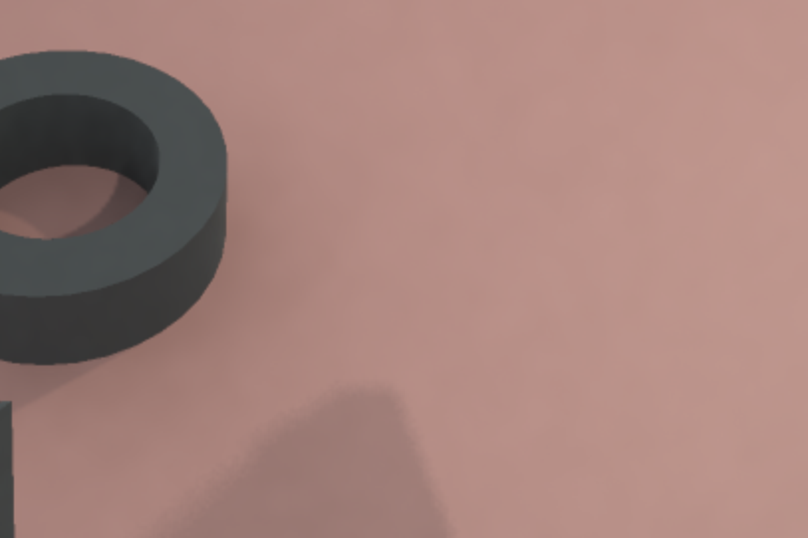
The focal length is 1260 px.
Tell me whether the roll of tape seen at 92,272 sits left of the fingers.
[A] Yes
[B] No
A
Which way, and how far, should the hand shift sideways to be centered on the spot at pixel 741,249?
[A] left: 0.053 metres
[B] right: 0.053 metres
B
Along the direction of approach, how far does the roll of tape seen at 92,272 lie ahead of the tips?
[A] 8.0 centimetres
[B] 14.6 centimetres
A
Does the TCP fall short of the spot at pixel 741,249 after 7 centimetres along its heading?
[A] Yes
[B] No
A
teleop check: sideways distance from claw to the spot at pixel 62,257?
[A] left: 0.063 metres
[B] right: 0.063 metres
A
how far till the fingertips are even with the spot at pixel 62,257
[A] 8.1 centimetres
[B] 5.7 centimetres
A
